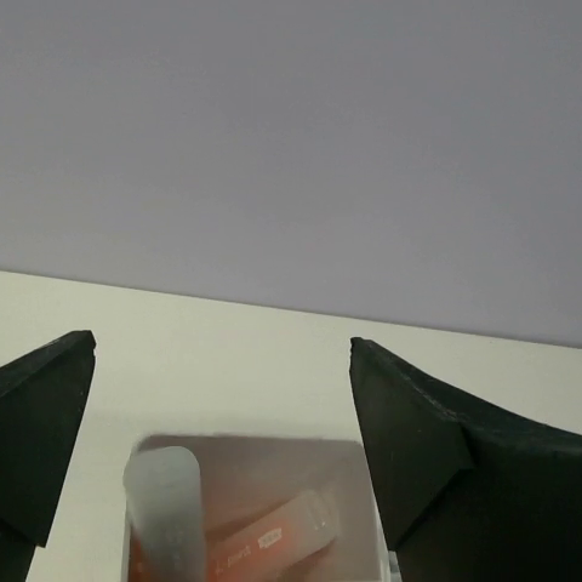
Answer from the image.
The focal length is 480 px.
What depth would a depth sensor at the camera report for the orange highlighter in mm?
208

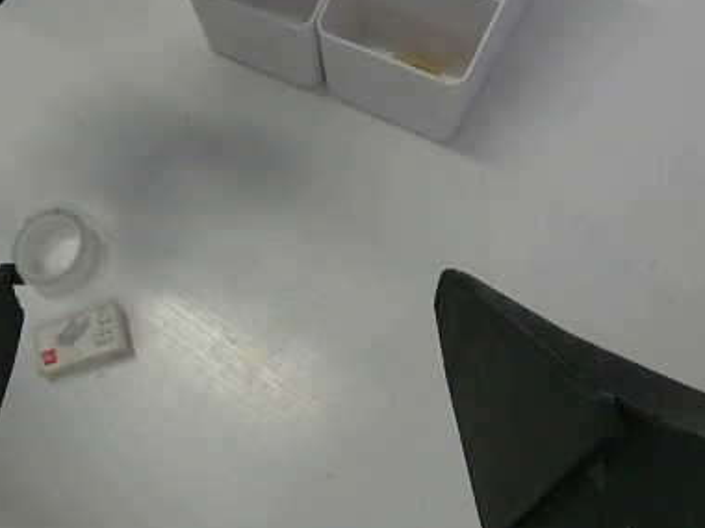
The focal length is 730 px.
What depth would a depth sensor at the camera report for the small white eraser in mm?
429

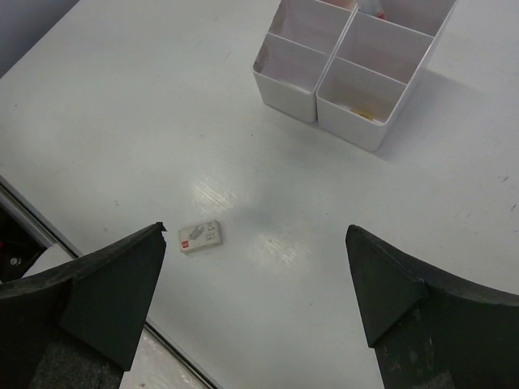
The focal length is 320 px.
What depth would a depth sensor at the camera report for the small white eraser in mm?
411

